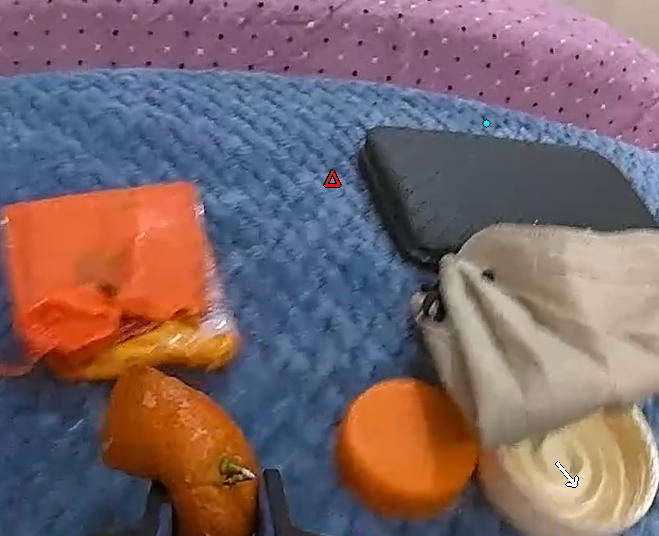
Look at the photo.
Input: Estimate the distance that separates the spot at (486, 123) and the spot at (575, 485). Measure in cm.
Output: 21.7
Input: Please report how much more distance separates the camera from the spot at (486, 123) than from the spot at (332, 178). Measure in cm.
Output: 6.2
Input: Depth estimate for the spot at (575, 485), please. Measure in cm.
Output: 14.6
